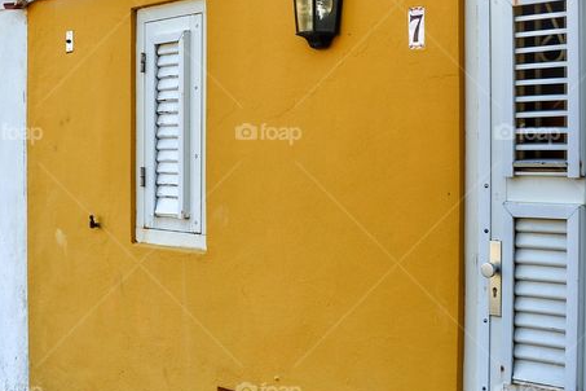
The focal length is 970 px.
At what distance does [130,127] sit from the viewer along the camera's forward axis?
5.78m

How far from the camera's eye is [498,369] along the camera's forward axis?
13.2 ft

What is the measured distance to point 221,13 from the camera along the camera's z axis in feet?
16.8

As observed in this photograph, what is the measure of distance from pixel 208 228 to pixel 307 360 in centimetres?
97

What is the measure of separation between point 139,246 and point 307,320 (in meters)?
1.46

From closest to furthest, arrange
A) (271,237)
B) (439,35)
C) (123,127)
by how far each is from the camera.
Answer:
1. (439,35)
2. (271,237)
3. (123,127)

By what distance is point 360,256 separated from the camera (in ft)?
14.6

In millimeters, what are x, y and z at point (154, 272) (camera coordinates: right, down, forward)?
(-808, 448, 5618)

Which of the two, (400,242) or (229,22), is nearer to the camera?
(400,242)

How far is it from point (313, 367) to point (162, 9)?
2279 millimetres

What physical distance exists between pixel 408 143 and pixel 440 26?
520mm

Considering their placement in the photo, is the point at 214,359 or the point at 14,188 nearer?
the point at 214,359

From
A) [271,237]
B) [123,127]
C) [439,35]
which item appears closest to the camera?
[439,35]

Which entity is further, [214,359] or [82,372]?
[82,372]

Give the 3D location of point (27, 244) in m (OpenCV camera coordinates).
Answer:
(-1.87, 0.34, 6.75)

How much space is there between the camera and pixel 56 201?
6471 millimetres

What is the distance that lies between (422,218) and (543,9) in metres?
1.00

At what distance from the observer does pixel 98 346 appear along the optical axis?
20.0 ft

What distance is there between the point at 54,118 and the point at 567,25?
378 centimetres

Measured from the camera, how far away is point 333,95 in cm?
455

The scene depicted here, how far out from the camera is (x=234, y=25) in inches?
199

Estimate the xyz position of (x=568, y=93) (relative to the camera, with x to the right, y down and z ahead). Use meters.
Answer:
(1.06, -0.39, 3.77)

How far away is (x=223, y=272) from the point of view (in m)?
5.17
